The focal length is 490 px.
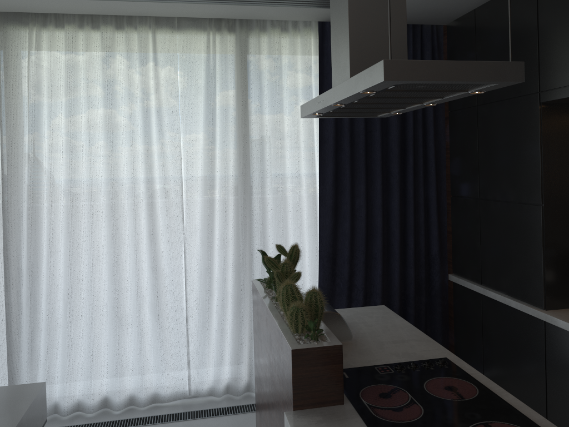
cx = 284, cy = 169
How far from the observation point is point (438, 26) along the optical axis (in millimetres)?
3585

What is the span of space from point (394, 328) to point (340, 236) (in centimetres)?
110

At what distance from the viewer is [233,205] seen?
3.38 meters

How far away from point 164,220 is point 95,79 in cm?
102

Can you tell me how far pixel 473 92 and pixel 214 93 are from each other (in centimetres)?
198

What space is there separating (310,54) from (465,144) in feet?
4.01

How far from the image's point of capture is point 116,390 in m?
3.17

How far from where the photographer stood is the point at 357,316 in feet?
8.57

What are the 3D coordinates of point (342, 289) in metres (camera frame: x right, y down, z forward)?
(0.41, 0.84, 3.43)

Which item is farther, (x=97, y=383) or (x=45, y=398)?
(x=97, y=383)

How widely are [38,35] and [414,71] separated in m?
2.61

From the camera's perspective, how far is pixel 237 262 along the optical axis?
11.0 ft

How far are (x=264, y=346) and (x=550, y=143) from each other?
1823 millimetres

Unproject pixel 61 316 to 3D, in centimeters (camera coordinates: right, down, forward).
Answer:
(-143, 94, 316)

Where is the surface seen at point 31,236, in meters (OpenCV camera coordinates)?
(-1.57, 0.42, 3.05)

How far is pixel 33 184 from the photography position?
305 cm

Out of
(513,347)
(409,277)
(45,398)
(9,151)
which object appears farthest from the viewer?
(409,277)

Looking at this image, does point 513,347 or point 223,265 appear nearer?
point 513,347

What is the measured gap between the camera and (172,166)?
3.27 m

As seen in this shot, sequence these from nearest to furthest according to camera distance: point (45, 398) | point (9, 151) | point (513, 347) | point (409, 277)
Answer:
point (45, 398), point (513, 347), point (9, 151), point (409, 277)

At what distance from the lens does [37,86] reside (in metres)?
3.07

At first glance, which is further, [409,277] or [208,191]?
[409,277]

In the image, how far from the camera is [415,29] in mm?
3540
